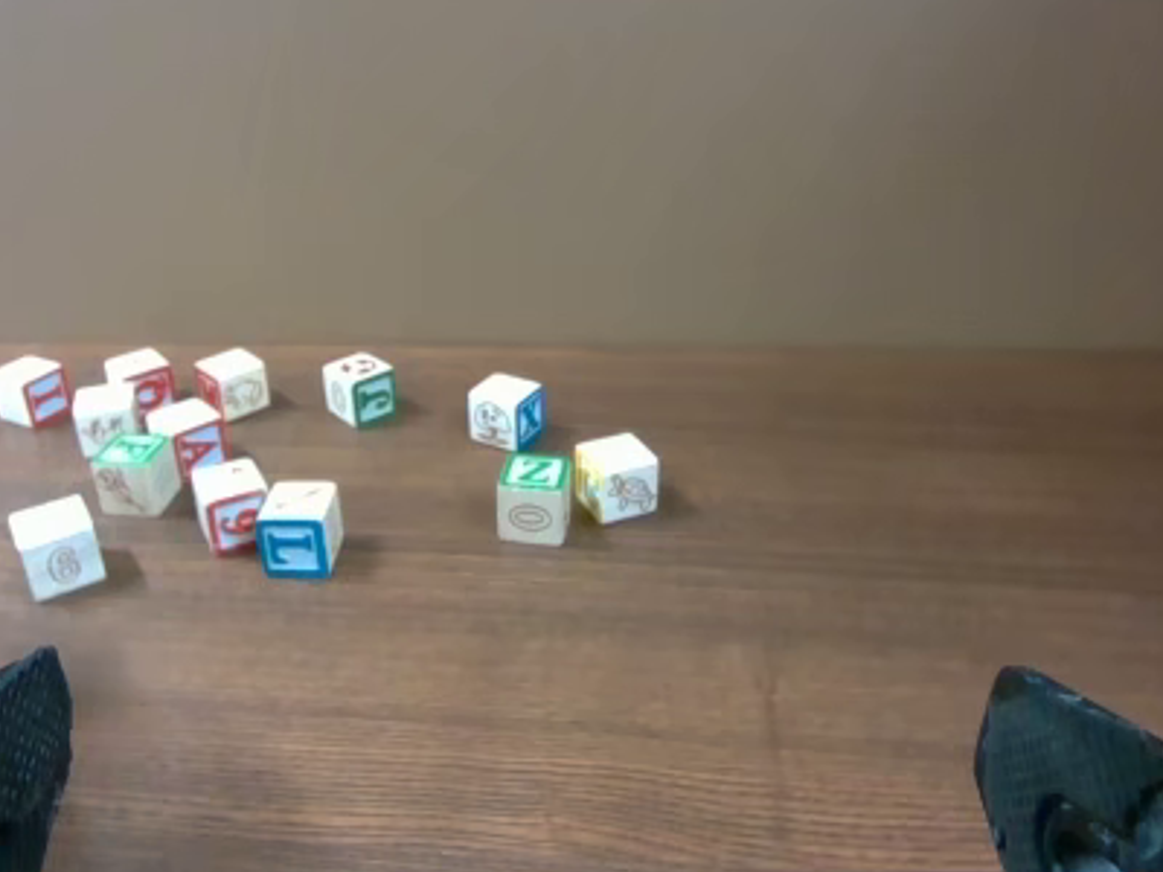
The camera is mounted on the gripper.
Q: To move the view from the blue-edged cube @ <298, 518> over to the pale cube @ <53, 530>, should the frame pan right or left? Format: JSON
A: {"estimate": "left"}
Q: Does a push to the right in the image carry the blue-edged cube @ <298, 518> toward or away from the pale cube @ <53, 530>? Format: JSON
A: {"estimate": "away from"}
